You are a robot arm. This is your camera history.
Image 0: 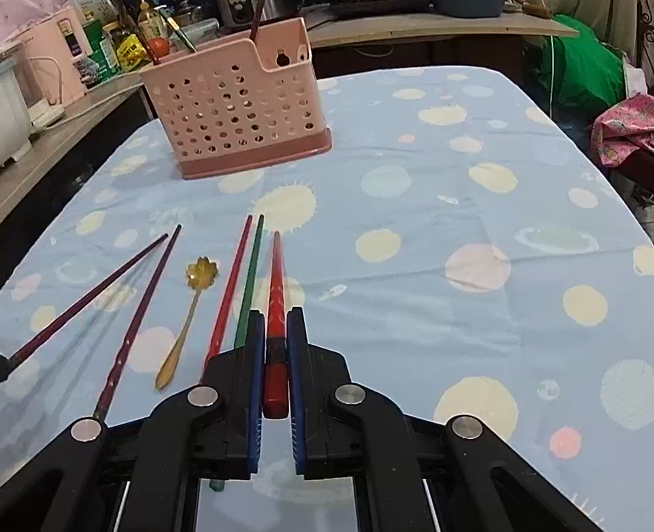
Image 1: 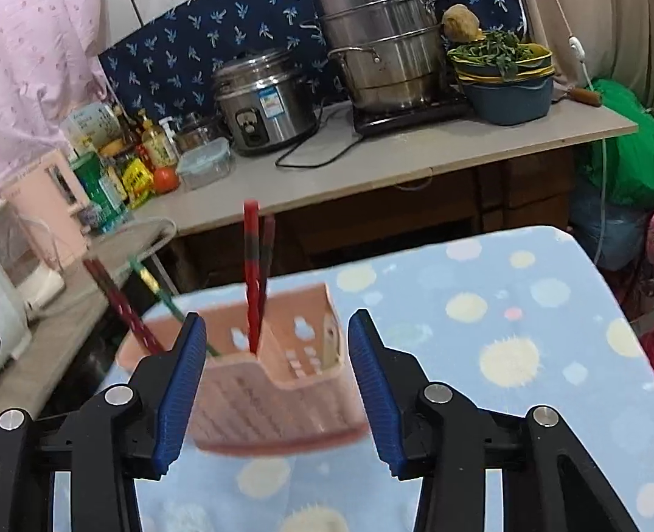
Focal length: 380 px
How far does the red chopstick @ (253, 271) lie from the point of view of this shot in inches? About 10.4 in
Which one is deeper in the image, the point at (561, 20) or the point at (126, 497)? The point at (561, 20)
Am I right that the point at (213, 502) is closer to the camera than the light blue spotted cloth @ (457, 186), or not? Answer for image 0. Yes
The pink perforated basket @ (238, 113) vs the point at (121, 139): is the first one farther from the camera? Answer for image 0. No
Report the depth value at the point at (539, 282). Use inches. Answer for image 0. About 9.2 in
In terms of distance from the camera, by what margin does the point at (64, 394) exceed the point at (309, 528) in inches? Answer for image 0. About 2.8 in
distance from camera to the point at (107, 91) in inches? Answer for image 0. About 26.5 in
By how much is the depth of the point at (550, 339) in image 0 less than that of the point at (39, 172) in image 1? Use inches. 16.6 in
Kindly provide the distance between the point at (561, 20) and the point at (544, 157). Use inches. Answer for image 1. About 18.9 in
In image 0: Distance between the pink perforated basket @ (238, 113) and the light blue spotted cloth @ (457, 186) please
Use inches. About 9.2 in
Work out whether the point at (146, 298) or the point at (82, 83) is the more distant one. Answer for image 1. The point at (82, 83)
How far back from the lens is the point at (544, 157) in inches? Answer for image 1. About 28.5 in
